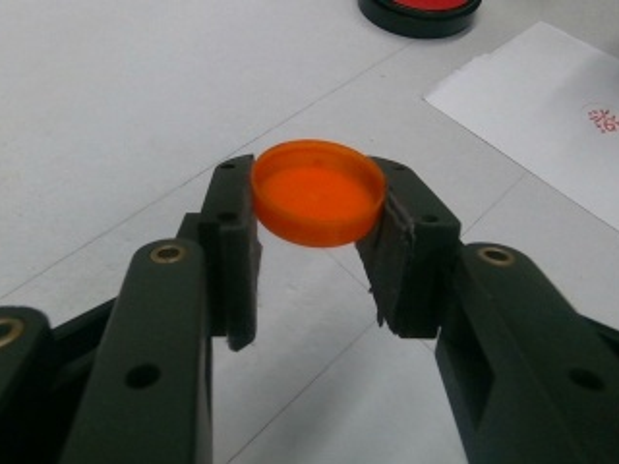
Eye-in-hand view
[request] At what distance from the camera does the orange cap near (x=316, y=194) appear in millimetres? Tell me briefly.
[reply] It's about 81 mm away.
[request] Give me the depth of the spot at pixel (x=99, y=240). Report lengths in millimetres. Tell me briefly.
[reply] Roughly 154 mm.
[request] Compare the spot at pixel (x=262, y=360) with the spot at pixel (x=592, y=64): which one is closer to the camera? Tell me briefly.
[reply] The closer one is the spot at pixel (x=262, y=360).
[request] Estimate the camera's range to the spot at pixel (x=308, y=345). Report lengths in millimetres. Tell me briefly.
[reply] Looks like 141 mm.
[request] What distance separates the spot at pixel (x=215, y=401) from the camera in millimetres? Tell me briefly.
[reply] Around 129 mm.
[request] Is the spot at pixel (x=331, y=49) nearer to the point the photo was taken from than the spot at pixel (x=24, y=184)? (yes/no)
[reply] no
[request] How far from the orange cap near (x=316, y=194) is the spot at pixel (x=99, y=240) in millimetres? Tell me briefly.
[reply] Straight line: 110 mm.
